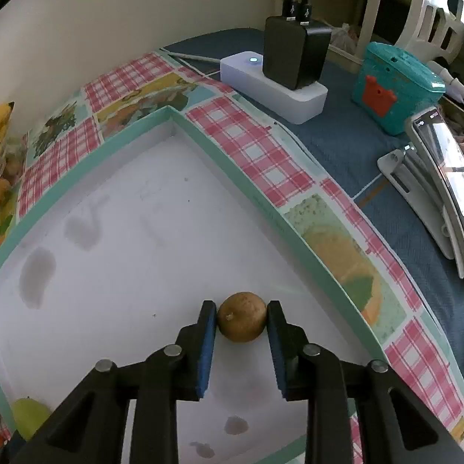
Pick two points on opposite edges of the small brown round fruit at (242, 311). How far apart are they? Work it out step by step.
True size: about 2.7 cm
Edge pixels: (242, 291), (242, 343)
Apparent size = 343 - 291 = 52 px
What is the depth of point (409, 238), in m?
0.144
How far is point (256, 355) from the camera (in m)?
0.121
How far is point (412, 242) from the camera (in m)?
0.142
